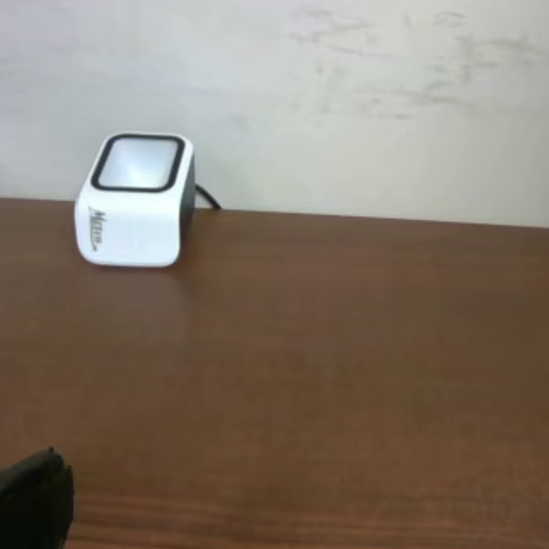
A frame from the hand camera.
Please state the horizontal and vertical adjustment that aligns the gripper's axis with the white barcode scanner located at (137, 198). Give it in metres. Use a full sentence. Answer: In the gripper's frame, pointing the fingers straight at the white barcode scanner located at (137, 198) calls for a shift of 0.17 m to the left and 0.06 m down.
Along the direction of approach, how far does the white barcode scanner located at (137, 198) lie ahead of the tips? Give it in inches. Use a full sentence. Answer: Along where the gripper points, the separation between its tips and the white barcode scanner located at (137, 198) is 15 in.
